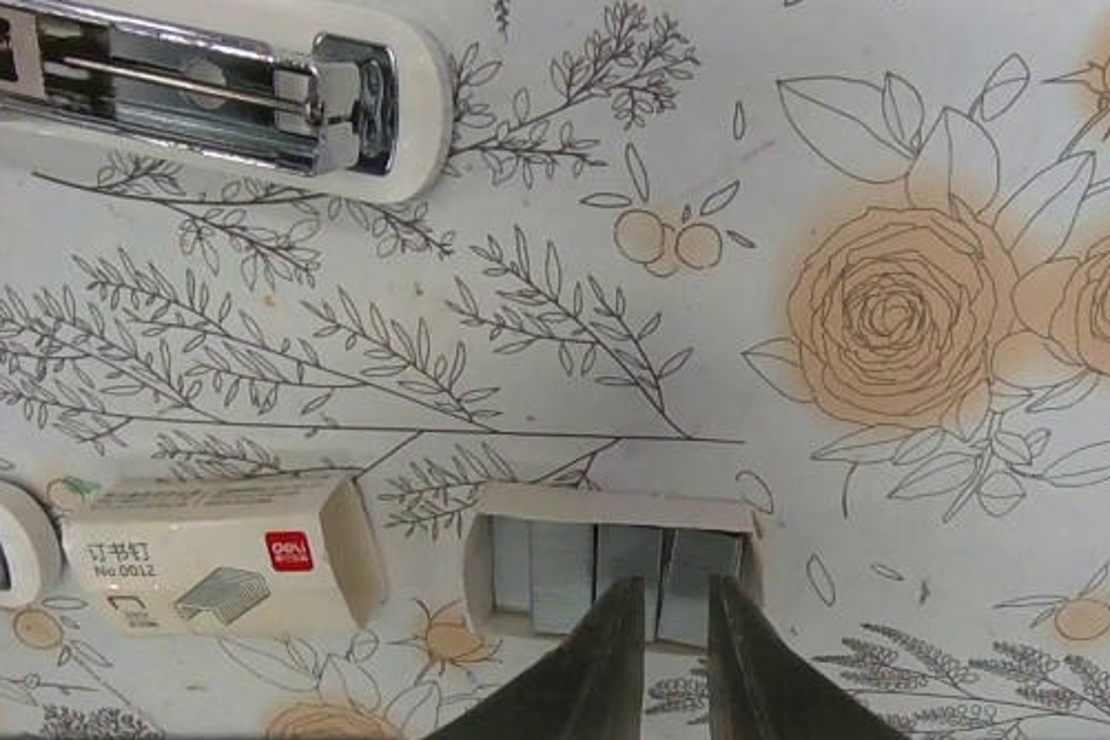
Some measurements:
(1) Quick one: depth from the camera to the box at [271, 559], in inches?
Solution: Roughly 6.6 in
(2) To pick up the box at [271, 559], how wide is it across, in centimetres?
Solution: Roughly 3.2 cm
